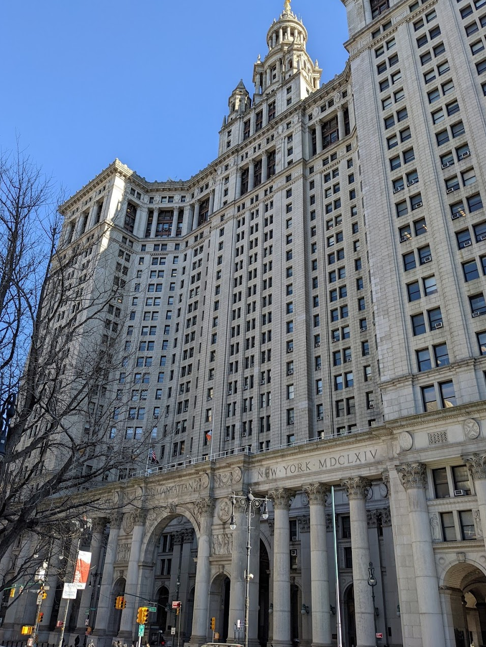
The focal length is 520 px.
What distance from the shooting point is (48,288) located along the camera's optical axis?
20259 mm

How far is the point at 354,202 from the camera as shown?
2743 inches

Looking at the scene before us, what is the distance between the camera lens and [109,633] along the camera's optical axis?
2080 inches

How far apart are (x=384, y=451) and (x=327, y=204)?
43468mm

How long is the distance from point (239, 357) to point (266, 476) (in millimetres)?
29137

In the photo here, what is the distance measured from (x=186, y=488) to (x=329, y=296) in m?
30.3

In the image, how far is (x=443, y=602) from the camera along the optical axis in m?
33.5

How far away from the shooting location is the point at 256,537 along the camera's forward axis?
147ft

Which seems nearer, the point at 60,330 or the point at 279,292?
the point at 60,330

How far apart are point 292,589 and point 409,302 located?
38.5 meters

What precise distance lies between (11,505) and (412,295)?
114 feet

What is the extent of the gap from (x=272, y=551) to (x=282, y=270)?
36.7 meters

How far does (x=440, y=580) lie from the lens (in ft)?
111

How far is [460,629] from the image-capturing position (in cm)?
3390

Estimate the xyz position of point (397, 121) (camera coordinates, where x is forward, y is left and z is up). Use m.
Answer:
(53.39, -15.94, 20.92)

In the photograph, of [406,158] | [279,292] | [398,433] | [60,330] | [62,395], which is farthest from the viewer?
[279,292]

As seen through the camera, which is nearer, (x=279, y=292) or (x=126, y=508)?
(x=126, y=508)

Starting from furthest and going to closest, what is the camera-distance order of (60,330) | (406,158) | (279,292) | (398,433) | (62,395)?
(279,292) → (406,158) → (398,433) → (62,395) → (60,330)

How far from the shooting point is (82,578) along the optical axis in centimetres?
2716

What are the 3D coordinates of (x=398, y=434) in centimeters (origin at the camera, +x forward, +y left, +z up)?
(3825, -1146, -817)

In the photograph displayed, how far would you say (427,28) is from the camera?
55.5 m

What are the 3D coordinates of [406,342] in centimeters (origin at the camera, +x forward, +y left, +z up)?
(4225, -1335, -151)

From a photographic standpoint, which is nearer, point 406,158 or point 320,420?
point 406,158
